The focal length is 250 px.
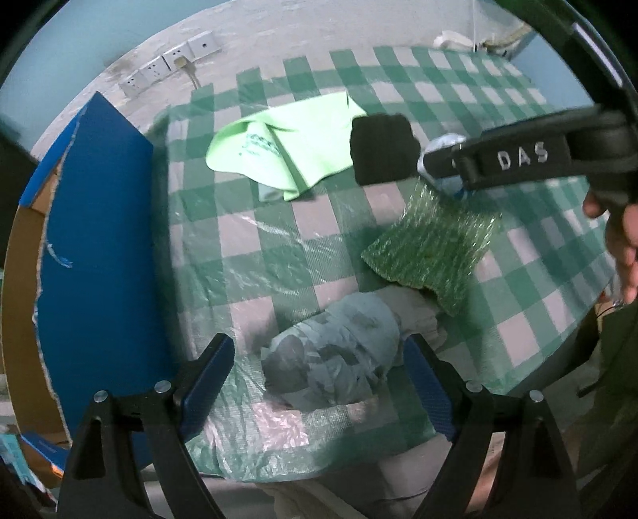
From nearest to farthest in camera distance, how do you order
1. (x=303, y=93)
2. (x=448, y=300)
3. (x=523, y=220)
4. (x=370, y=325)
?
(x=370, y=325) < (x=448, y=300) < (x=523, y=220) < (x=303, y=93)

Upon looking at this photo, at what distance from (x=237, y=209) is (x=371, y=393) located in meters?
0.160

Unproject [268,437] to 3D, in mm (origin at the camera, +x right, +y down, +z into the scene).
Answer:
(-33, 112, 133)

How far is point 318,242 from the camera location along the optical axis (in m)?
0.179

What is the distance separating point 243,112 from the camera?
0.212 metres

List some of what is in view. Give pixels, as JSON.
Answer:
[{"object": "open blue cardboard box", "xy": [95, 248]}]

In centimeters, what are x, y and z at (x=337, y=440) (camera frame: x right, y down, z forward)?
(1.3, 11.1, 13.0)

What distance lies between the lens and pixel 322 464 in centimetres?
12.4

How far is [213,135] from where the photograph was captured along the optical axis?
20.3 centimetres

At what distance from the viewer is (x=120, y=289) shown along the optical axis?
125 mm

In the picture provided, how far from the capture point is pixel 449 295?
0.456 feet

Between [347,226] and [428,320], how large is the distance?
0.091 metres

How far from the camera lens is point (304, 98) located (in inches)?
8.55

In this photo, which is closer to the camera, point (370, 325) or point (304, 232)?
point (370, 325)

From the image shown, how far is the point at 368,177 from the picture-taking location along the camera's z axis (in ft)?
0.591

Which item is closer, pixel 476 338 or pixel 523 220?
pixel 476 338

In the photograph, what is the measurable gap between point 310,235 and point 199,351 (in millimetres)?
116

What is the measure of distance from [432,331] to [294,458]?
0.402ft
